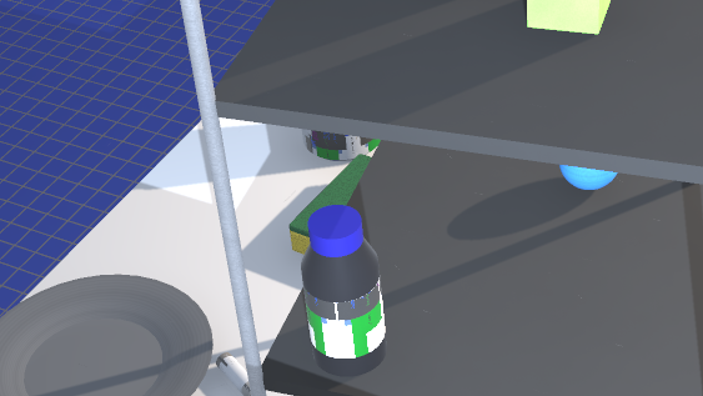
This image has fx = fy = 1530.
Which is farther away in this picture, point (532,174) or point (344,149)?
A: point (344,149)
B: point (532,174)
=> A
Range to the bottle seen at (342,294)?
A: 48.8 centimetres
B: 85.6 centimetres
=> B
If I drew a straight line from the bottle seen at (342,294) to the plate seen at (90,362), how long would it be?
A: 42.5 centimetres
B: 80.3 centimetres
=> A
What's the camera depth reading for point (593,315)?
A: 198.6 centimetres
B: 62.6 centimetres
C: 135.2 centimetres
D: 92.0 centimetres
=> D
